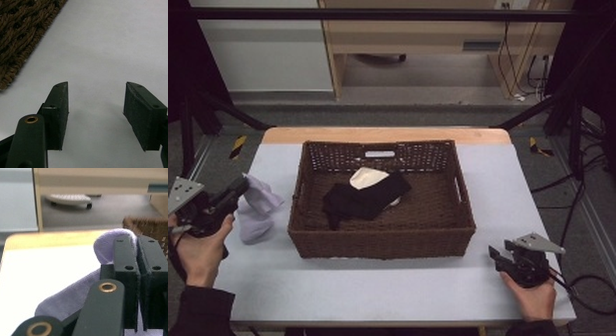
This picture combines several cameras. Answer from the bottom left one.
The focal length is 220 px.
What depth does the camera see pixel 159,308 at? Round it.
about 8 cm
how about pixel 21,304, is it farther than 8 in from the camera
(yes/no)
yes
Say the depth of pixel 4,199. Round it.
about 141 cm
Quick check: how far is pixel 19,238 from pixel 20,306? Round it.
about 20 cm
